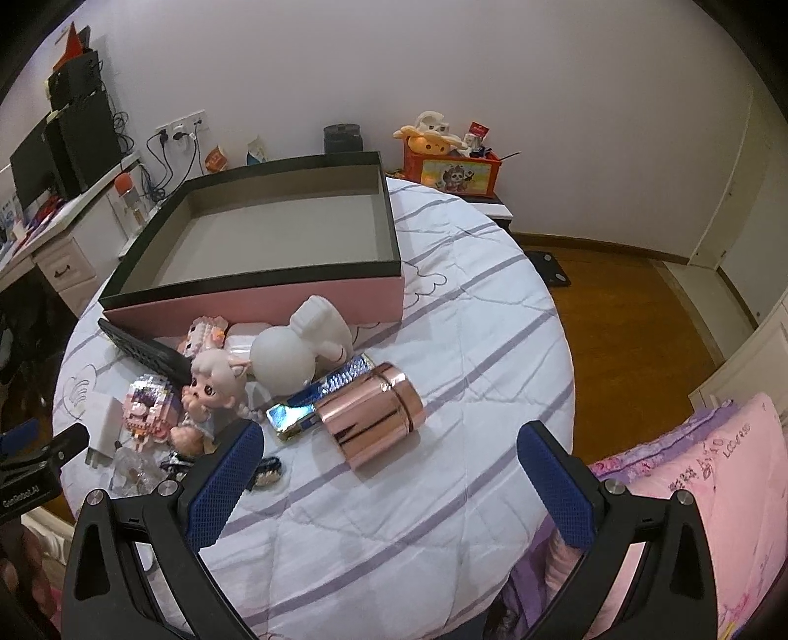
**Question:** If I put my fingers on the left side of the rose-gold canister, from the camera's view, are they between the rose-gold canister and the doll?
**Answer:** yes

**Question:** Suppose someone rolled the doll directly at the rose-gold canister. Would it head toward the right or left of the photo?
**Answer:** right

